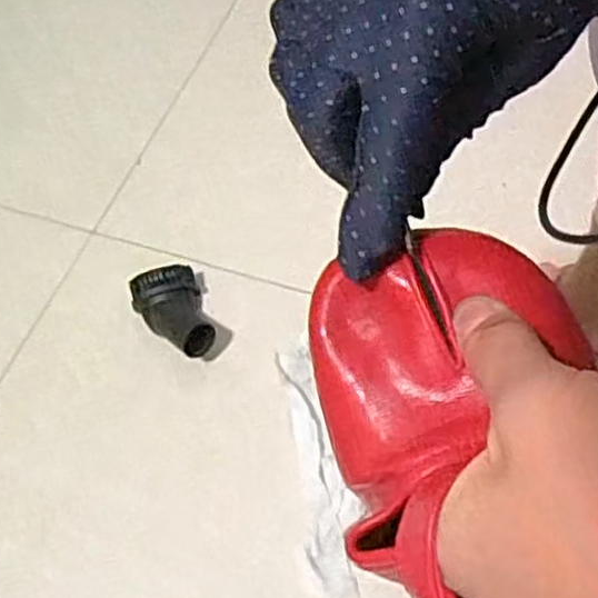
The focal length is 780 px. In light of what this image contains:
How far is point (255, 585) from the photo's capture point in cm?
67.5

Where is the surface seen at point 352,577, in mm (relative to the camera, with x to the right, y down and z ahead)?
(44, 219, 671)

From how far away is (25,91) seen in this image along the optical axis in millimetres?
1029

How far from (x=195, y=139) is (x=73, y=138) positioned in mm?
160

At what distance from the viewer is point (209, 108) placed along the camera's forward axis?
94.6 cm

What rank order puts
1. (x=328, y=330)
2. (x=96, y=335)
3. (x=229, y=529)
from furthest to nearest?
(x=96, y=335), (x=229, y=529), (x=328, y=330)

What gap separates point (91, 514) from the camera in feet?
2.33

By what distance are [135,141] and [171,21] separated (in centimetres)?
22.7

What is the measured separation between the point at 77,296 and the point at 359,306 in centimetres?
62.9

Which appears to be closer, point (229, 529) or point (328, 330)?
point (328, 330)

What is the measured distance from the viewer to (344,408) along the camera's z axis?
0.26m

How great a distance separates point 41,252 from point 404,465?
704mm

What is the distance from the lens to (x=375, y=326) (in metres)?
0.25

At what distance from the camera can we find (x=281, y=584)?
0.67 meters

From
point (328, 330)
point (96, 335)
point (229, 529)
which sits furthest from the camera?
point (96, 335)

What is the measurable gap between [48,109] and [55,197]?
6.82 inches

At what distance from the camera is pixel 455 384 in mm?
244

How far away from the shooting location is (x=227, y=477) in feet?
2.36

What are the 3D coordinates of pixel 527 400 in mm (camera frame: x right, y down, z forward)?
(54, 23, 188)

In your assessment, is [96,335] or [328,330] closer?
[328,330]

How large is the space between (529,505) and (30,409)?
2.182ft

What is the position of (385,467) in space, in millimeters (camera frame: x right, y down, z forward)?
(26, 48, 243)
